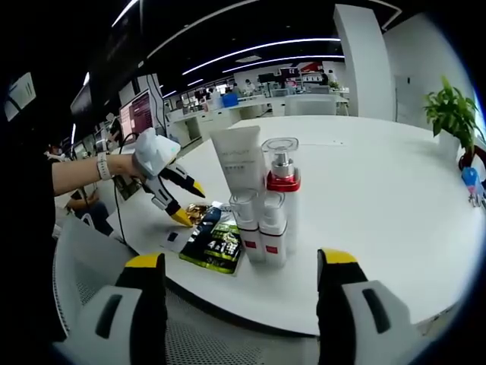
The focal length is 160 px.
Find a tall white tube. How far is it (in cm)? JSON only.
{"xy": [241, 163], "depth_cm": 17.6}
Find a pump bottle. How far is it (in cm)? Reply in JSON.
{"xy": [282, 190], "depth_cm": 16.2}
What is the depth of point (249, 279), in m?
0.199
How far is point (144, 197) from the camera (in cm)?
48.5
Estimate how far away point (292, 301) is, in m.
0.154
